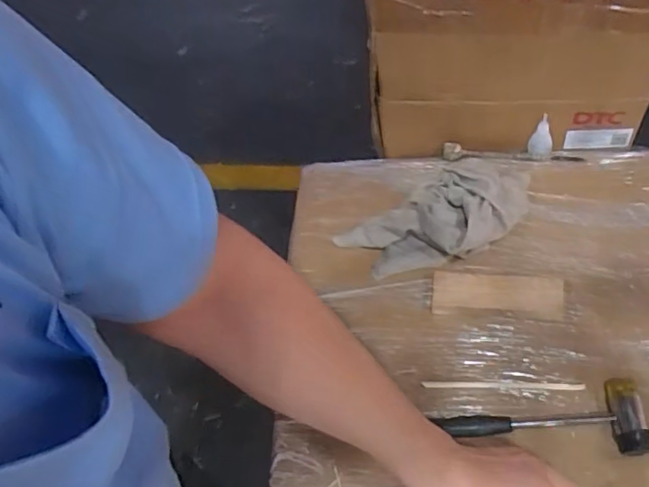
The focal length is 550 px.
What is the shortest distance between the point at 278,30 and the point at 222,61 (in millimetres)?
273

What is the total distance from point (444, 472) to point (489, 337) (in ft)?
0.89

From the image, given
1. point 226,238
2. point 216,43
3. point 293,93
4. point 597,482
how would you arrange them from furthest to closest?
point 216,43 → point 293,93 → point 597,482 → point 226,238

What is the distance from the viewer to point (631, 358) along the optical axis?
58.8 cm

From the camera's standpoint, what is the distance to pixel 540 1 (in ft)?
2.10

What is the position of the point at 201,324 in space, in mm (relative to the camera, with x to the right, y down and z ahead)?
(-80, 57, 396)

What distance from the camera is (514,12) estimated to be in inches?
25.85

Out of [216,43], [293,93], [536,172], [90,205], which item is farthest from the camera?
[216,43]

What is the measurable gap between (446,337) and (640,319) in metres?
0.24

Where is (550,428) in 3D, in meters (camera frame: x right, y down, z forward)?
(0.249, 0.204, 0.557)

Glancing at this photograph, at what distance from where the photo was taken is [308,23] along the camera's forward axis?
2469 mm

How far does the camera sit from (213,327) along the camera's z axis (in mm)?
395

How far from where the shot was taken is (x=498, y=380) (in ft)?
1.99

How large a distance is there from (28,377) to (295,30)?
2429 millimetres

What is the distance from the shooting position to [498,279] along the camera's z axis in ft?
2.18

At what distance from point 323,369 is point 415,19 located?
478 millimetres

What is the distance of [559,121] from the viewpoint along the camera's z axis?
0.77 metres

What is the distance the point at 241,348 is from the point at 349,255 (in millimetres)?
365

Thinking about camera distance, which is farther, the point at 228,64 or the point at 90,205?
the point at 228,64

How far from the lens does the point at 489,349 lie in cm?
63.3

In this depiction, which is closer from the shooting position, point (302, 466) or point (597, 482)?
point (597, 482)

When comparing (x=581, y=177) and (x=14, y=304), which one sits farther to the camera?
(x=581, y=177)

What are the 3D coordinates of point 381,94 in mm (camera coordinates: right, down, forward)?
(85, -201, 781)
